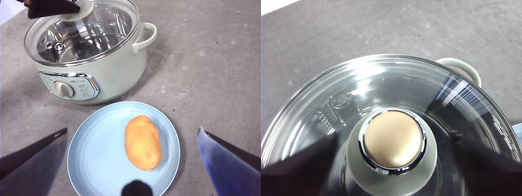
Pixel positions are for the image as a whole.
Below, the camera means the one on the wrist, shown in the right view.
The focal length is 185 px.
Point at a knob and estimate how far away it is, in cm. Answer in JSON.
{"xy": [393, 143], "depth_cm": 12.4}
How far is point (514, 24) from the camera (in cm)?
46.6
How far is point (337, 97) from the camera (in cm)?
21.3
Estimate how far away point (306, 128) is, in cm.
19.6
